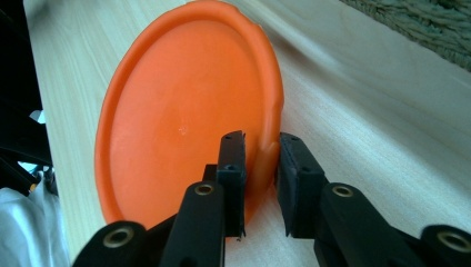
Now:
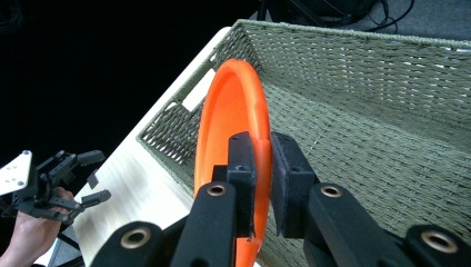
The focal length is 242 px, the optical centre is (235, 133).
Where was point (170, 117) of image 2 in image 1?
out of view
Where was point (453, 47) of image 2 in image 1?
out of view
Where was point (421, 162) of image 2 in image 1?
out of view
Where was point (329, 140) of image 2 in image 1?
out of view
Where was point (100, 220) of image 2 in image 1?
[57, 4]
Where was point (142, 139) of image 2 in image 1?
out of view
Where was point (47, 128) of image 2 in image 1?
out of view
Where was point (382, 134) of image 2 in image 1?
out of view
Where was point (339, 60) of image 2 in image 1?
out of view
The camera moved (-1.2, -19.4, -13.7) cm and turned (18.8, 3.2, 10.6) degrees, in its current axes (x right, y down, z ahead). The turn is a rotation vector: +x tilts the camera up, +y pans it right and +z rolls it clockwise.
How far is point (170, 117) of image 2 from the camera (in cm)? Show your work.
Same point in image 1: out of view, so can't triangulate
Depth ≈ 39.1 cm
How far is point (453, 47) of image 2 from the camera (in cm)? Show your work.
Same point in image 1: out of view, so can't triangulate
Depth ≈ 21.9 cm
